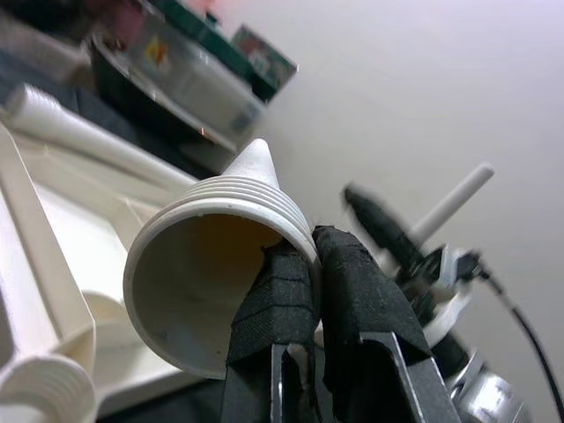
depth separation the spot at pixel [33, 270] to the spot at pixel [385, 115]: 23.5 inches
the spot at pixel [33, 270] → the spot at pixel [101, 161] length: 9.6 inches
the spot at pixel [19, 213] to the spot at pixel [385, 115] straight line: 30.0 inches
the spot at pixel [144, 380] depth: 10.0 inches
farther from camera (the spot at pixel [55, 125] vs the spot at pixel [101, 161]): the spot at pixel [101, 161]
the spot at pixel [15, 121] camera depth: 14.8 inches
